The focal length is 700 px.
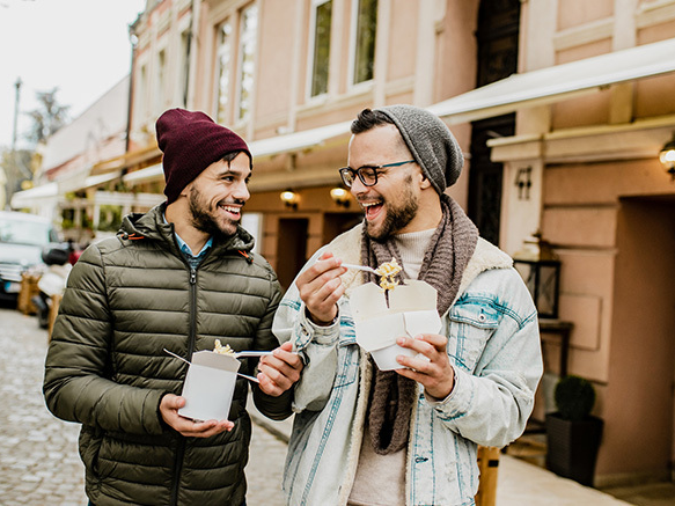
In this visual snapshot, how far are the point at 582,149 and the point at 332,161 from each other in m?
4.72

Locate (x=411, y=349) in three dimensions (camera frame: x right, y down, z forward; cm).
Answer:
(17, 22, 163)

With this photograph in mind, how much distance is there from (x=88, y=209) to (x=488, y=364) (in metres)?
22.5

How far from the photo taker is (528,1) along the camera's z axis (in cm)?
691

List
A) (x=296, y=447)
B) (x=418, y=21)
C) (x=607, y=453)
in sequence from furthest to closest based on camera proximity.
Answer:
(x=418, y=21), (x=607, y=453), (x=296, y=447)

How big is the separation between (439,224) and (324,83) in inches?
371

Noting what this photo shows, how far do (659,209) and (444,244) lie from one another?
496cm

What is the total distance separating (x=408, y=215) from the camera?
2016 millimetres

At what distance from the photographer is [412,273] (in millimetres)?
2048

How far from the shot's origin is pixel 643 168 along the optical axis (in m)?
5.71

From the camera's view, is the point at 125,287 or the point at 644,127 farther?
the point at 644,127

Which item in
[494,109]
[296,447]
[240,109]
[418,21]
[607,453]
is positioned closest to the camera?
[296,447]

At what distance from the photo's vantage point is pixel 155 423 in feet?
6.51

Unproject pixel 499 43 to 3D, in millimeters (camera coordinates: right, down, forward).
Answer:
(1823, -2361, 7955)

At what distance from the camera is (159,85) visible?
20.2 meters

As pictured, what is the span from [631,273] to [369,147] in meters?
4.79

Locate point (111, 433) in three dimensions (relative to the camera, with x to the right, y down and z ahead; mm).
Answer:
(-694, 555, 2135)

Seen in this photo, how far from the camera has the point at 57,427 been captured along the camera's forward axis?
617 cm

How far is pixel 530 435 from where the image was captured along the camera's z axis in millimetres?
6527

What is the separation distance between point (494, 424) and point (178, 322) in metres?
0.99

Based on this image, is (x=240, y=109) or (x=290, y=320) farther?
(x=240, y=109)

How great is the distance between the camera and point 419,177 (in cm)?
201

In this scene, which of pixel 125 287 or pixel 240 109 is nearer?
pixel 125 287
